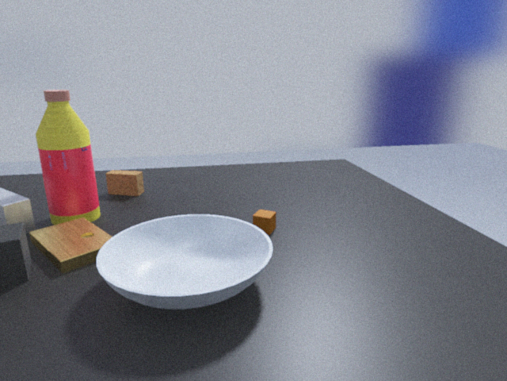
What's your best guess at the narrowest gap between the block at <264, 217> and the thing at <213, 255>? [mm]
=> 54
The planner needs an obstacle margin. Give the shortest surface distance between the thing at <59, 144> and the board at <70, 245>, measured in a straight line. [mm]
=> 10
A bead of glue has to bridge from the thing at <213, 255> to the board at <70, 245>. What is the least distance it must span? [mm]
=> 33
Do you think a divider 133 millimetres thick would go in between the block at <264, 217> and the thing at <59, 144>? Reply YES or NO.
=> YES
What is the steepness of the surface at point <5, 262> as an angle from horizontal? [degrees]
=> 90
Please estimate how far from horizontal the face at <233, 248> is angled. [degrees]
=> 36
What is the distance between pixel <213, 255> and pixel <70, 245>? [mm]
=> 162
